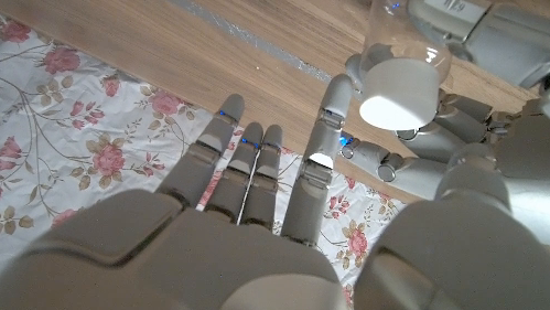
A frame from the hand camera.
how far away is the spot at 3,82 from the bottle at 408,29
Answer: 0.654 m
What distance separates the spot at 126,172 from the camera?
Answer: 0.495 m
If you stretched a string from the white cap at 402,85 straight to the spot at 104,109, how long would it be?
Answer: 0.557 m
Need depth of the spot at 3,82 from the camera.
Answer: 0.463 m
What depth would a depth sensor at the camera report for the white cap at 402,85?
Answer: 0.132 m
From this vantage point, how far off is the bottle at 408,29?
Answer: 0.136 m
